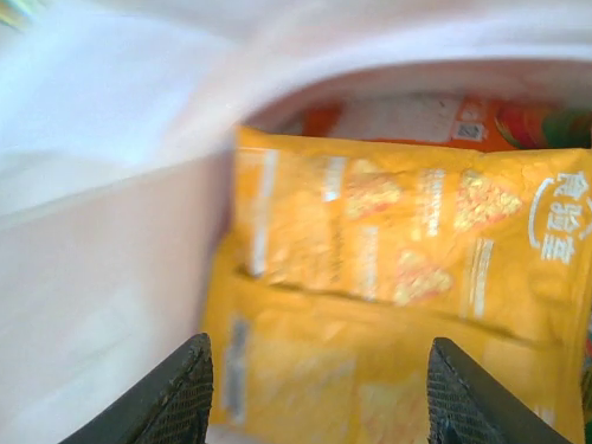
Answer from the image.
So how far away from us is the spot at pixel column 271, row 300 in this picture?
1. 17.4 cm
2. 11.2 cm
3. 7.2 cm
1
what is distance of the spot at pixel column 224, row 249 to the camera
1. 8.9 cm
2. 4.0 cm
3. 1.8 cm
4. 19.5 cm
4
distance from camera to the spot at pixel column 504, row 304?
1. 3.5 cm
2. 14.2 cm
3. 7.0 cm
2
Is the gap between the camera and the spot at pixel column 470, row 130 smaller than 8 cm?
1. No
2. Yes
1
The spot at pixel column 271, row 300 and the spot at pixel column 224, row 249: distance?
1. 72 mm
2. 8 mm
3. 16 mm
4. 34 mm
4
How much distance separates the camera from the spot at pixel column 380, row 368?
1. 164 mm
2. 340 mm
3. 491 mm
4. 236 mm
1
